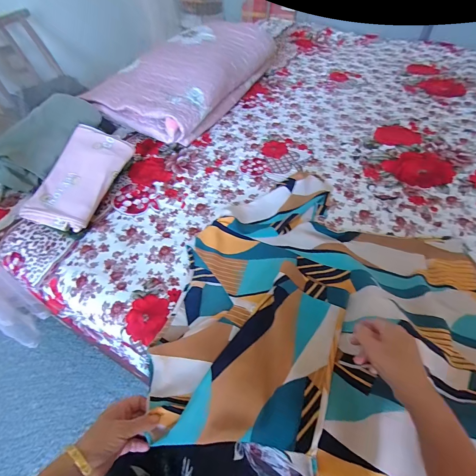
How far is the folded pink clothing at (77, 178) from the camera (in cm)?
70.0
